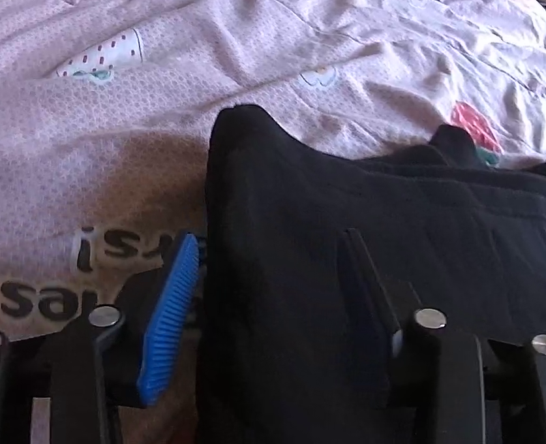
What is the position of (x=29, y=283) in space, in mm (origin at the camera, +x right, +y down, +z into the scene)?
(-104, 31, 151)

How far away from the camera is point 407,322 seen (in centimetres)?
7.9

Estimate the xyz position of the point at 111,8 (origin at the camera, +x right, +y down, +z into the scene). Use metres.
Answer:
(-0.127, -0.160, 0.261)

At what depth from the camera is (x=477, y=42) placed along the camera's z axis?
0.407 metres

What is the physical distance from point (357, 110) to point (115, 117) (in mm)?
158

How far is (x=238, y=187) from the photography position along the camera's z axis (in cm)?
16.5

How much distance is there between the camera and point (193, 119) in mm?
219

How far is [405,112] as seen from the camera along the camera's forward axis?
0.276 m

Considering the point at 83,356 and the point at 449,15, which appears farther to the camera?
the point at 449,15

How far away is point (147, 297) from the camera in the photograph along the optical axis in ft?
0.286

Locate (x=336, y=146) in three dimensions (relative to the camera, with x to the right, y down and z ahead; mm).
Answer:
(39, -45, 240)

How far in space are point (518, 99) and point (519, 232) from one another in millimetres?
212

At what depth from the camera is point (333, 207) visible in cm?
18.7

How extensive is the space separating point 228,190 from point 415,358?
0.359ft

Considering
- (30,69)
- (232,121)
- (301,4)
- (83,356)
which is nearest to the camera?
(83,356)

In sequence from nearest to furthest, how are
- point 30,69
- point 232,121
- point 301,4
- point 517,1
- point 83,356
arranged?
point 83,356 → point 232,121 → point 30,69 → point 301,4 → point 517,1

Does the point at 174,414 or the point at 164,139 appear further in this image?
the point at 164,139

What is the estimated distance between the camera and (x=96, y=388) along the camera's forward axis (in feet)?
0.201

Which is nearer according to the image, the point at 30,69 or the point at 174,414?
the point at 174,414

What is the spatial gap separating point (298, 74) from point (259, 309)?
7.35 inches

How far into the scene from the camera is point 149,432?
137 mm

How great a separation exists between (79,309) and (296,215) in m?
0.102

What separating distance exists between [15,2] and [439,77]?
371mm
